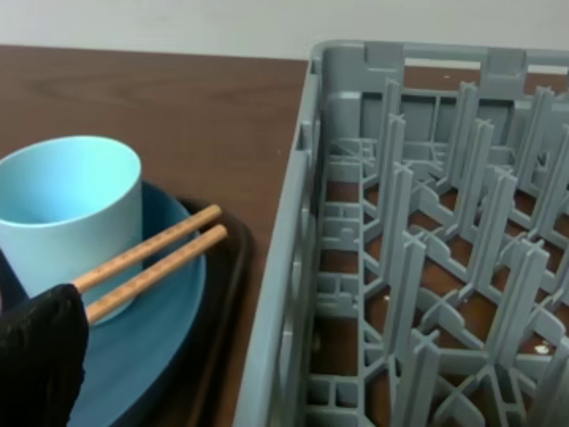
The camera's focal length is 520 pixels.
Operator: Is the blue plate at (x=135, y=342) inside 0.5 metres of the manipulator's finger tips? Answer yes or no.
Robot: Yes
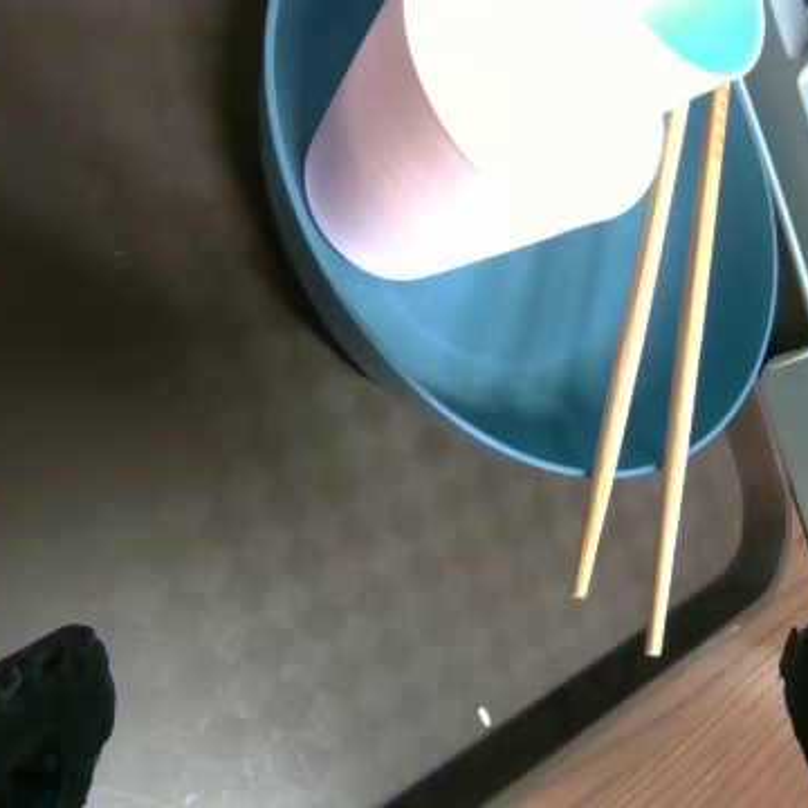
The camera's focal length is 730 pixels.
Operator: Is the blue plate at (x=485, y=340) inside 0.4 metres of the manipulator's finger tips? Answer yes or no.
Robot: Yes
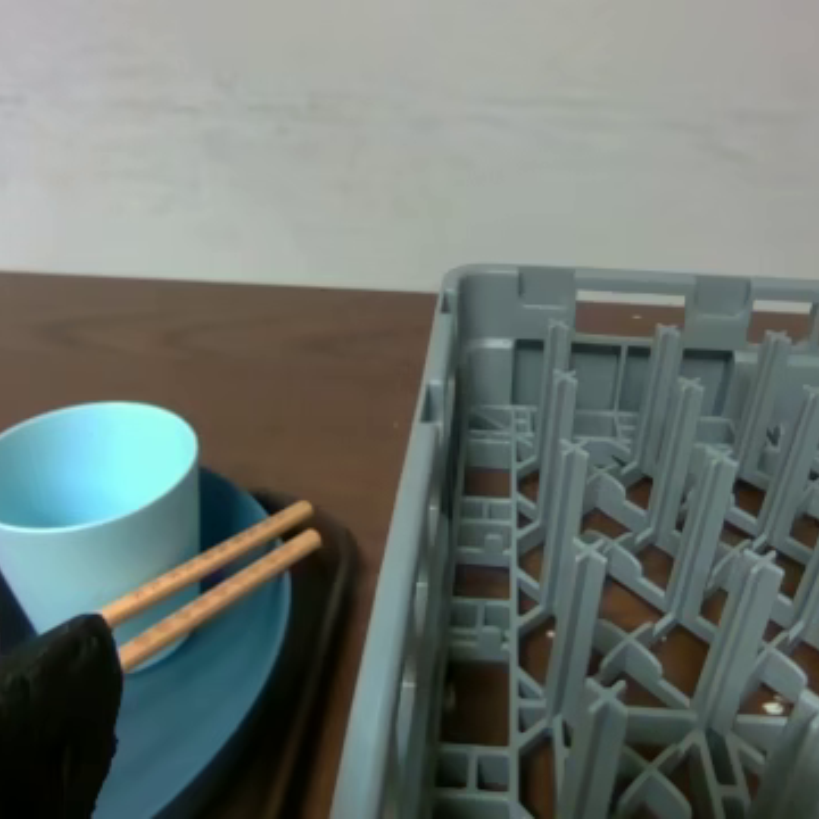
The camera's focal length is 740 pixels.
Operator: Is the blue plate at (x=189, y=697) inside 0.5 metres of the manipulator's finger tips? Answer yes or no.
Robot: Yes
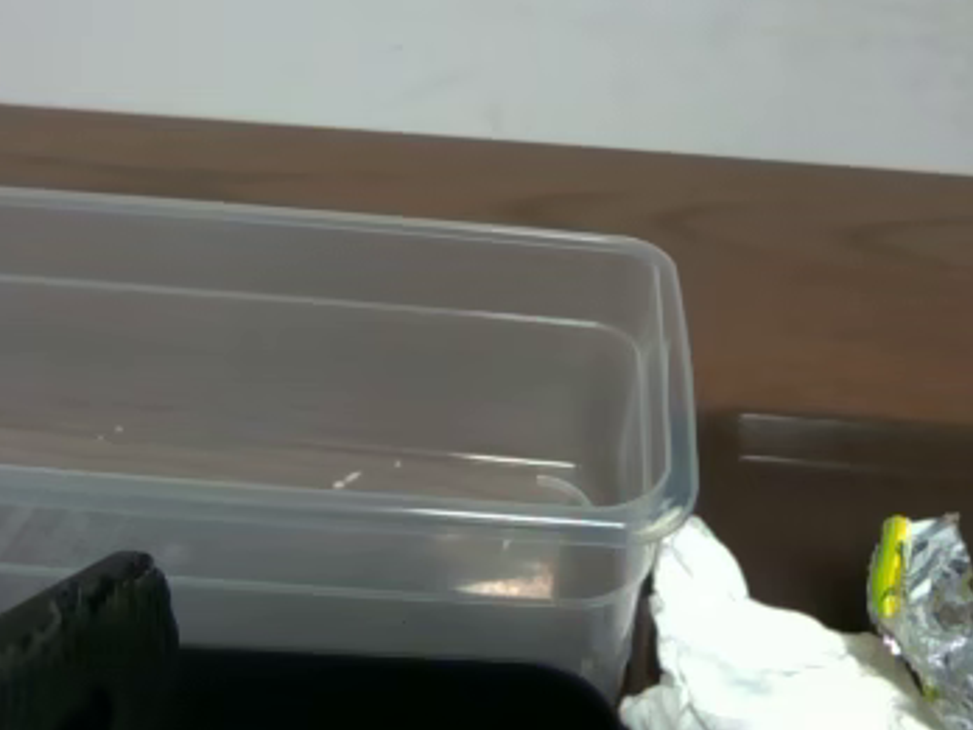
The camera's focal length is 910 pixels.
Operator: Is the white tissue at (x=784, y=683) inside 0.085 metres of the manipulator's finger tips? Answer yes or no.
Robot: No
